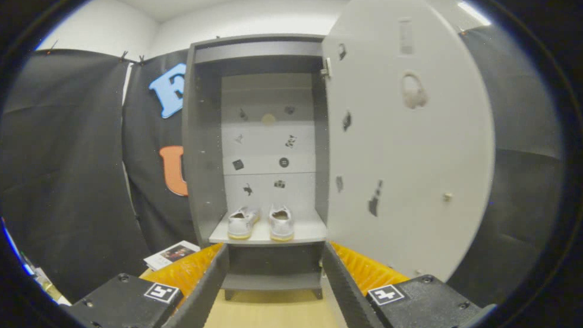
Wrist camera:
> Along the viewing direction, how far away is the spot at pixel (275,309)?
From the viewpoint of this photo, the spot at pixel (275,309) is 464 mm away.
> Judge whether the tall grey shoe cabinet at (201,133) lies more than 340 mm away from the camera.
Yes.
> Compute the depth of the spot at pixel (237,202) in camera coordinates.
The spot at pixel (237,202) has a depth from the camera of 691 mm.
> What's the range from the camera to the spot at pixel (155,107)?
The spot at pixel (155,107) lies at roughly 793 mm from the camera.
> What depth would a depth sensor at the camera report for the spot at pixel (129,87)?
Relative to the camera, the spot at pixel (129,87) sits at a depth of 712 mm.
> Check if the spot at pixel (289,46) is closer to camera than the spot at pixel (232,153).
Yes.
